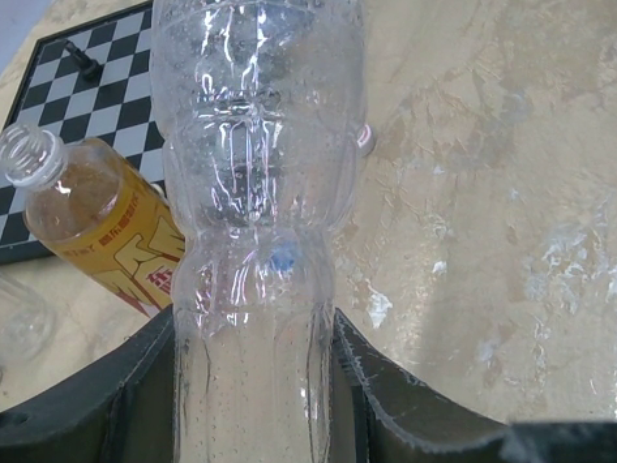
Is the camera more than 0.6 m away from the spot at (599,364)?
No
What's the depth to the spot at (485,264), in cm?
Approximately 32.6 cm
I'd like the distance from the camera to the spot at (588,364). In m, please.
Approximately 0.281 m
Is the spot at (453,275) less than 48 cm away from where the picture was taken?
Yes
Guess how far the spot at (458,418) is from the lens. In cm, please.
Approximately 7.3 cm
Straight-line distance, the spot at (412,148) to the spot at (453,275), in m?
Approximately 0.108 m
